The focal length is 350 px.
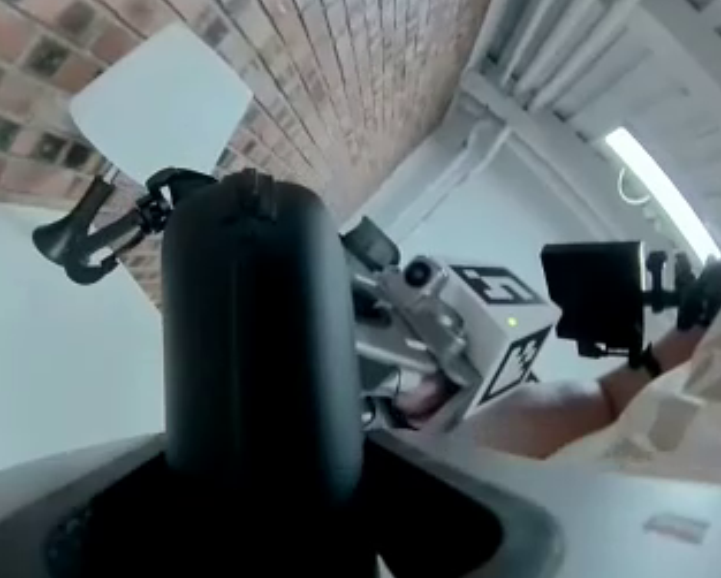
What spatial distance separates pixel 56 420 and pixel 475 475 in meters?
0.361

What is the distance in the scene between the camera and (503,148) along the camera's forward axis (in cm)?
273.0

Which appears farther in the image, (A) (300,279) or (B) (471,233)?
(B) (471,233)

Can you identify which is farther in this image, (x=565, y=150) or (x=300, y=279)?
(x=565, y=150)

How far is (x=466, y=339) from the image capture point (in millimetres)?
198

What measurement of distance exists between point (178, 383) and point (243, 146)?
33.09 inches

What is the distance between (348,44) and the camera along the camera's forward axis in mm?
803

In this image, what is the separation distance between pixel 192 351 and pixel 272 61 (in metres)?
0.740

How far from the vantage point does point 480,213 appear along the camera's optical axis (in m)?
2.798

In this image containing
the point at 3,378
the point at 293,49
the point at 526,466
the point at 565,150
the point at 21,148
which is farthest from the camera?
the point at 565,150

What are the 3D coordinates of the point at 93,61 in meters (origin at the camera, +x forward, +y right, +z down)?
(0.305, -0.331, -0.302)

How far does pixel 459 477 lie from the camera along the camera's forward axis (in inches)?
3.33

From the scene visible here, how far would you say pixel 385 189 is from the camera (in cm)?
304.3

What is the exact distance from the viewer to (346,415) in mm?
91

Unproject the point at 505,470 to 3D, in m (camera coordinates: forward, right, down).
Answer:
(0.083, 0.037, 0.044)

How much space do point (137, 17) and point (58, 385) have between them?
47.5cm

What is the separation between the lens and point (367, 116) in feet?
4.432

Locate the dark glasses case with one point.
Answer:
(256, 351)
